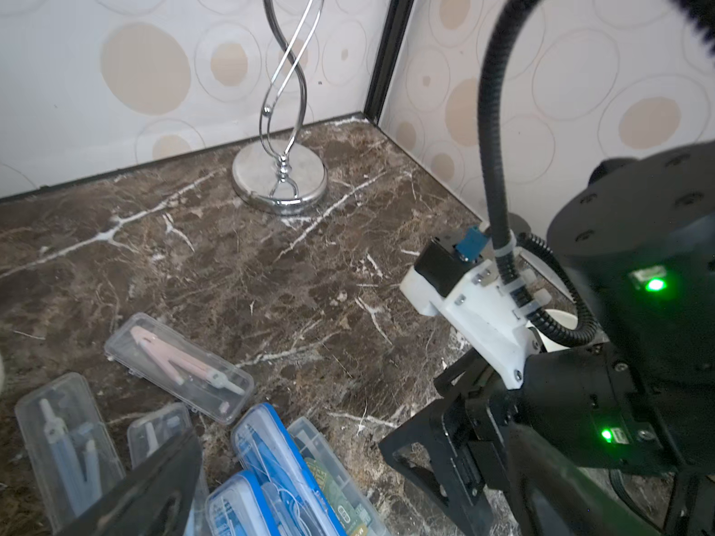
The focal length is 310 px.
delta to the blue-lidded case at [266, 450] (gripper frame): 6.9 cm left; 14.6 cm down; 9.8 cm forward
